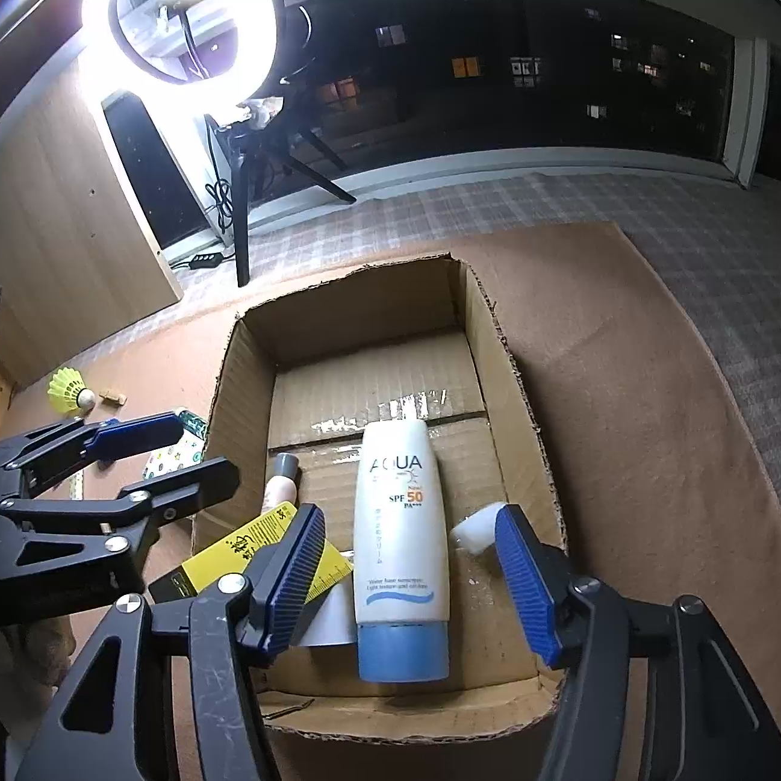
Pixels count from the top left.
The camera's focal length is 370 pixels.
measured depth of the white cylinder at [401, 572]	16.3 centimetres
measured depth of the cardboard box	28.1 centimetres
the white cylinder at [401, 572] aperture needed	4.6 centimetres
